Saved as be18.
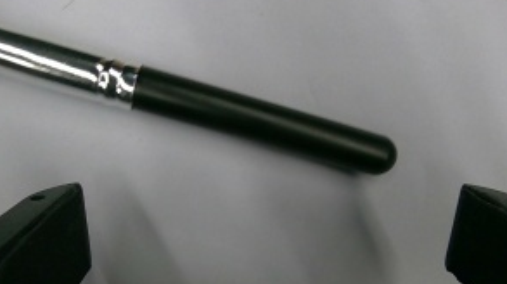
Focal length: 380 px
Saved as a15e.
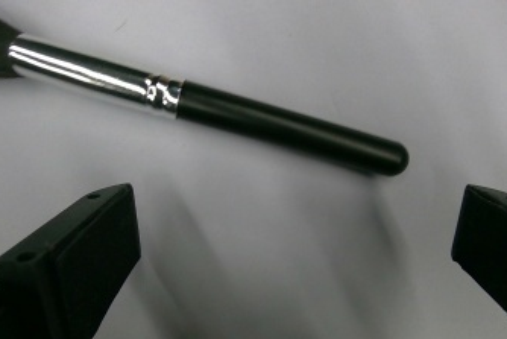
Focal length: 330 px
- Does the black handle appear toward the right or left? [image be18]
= right
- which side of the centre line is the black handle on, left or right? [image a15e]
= right
